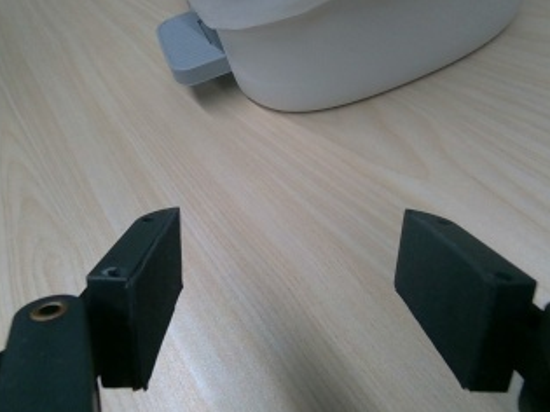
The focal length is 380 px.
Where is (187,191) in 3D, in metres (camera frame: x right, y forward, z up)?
(-0.046, 0.195, 0.008)

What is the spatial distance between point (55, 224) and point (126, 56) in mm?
152

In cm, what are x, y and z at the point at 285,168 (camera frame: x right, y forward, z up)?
(0.5, 19.3, 1.9)

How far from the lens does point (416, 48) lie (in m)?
0.191

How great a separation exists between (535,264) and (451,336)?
8.7 centimetres

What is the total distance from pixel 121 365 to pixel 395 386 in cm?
9.7

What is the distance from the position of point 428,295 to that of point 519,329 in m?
0.021

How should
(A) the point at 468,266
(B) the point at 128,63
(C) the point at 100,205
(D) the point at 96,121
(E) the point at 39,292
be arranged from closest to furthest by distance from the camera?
(A) the point at 468,266
(E) the point at 39,292
(C) the point at 100,205
(D) the point at 96,121
(B) the point at 128,63

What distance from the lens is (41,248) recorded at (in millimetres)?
190

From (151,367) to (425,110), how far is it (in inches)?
7.09

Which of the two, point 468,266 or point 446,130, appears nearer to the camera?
point 468,266

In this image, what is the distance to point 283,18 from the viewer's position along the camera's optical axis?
0.153m

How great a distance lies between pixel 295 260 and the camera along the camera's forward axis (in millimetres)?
162

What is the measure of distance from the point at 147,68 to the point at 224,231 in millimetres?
160

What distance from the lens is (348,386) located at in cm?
13.1

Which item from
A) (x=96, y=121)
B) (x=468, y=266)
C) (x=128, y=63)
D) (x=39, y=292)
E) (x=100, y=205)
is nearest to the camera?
(x=468, y=266)

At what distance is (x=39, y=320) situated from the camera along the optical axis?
0.059 m

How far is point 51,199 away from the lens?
21.0 centimetres

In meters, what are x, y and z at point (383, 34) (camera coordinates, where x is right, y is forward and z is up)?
(0.050, 0.178, 0.079)

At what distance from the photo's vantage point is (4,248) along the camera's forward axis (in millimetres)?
195

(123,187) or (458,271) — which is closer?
(458,271)

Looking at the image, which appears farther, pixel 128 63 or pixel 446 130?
pixel 128 63

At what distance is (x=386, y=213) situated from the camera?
16.8 centimetres
